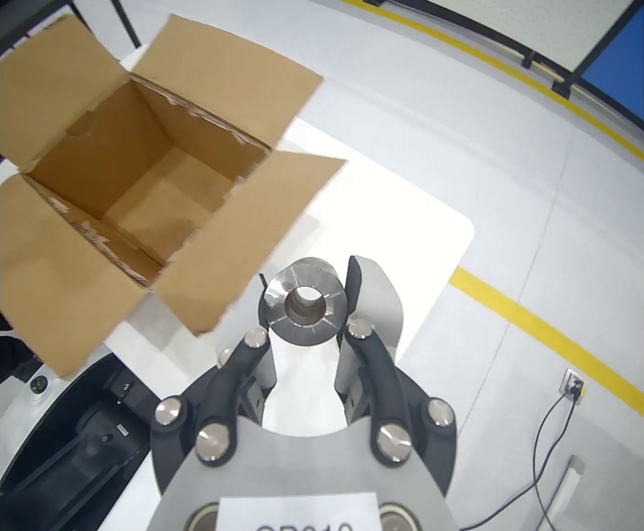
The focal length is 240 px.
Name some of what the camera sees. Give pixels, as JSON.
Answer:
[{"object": "short metal collar", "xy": [324, 302]}]

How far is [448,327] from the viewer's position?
0.97 metres

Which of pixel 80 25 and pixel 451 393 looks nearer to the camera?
pixel 80 25

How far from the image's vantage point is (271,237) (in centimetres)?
23.7

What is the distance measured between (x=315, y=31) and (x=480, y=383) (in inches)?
90.01

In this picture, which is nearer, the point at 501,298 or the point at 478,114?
the point at 501,298

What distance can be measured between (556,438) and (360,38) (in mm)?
2426

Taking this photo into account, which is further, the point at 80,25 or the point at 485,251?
the point at 485,251

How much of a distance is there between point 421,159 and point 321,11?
148.9 centimetres

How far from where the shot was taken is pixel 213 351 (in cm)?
39.6

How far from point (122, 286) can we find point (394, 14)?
99.12 inches

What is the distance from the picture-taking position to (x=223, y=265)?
247 mm

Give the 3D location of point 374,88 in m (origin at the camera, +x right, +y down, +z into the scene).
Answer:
(0.349, -1.089, 1.422)

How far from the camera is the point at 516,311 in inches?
40.01

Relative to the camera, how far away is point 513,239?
3.738 feet

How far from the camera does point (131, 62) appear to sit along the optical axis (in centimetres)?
60.8

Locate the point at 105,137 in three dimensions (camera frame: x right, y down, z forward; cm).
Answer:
(-35.6, -22.1, 38.7)

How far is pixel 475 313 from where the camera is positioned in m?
1.00
